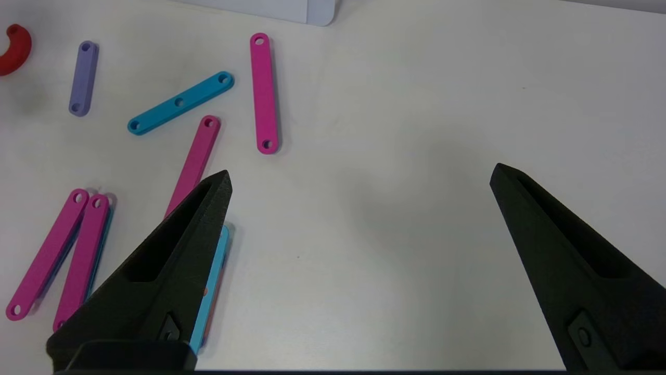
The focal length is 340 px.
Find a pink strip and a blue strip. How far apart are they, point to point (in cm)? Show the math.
Pink strip: at (260, 42), depth ≈ 35.2 cm
Blue strip: at (218, 84), depth ≈ 34.1 cm
Difference across the image ≈ 6.1 cm
Depth difference = 35.2 − 34.1 = 1.1 cm
Total distance = √(difference across the image² + depth difference²) = √(6.1² + 1.1²) = 6.2 cm
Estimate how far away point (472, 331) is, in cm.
27.7
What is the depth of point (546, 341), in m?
0.27
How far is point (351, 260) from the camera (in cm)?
30.0
